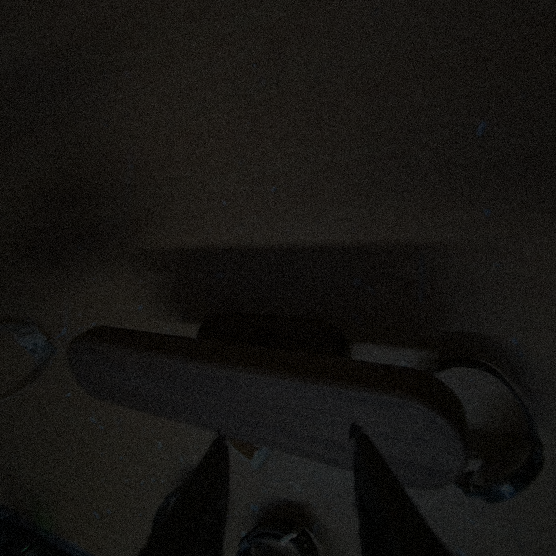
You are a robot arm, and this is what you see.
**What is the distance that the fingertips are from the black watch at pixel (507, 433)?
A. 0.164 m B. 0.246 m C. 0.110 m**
A

